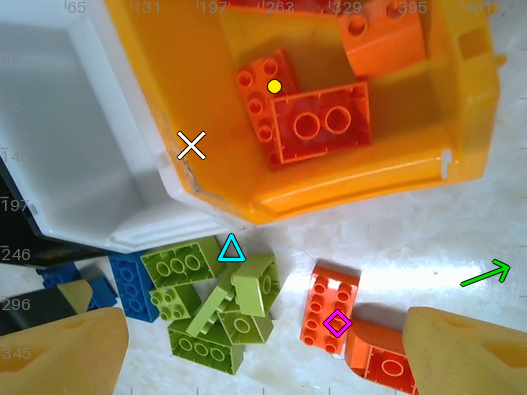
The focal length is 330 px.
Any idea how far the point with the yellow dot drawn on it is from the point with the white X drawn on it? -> The point with the yellow dot drawn on it and the point with the white X drawn on it are 2.5 inches apart.
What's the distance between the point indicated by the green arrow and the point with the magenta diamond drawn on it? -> The estimated distance from the point with the magenta diamond drawn on it to the point indicated by the green arrow is 4.3 inches.
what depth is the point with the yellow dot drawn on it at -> The point with the yellow dot drawn on it lies at roughly 7.1 inches from the camera.
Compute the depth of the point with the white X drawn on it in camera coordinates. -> From where the picture was taken, the point with the white X drawn on it is about 5.7 inches away.
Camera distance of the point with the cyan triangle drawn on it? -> The camera is separated from the point with the cyan triangle drawn on it by 9.9 inches.
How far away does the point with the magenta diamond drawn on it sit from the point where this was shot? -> In this image, the depth of the point with the magenta diamond drawn on it is roughly 8.9 inches.
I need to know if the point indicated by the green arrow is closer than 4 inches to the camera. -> No.
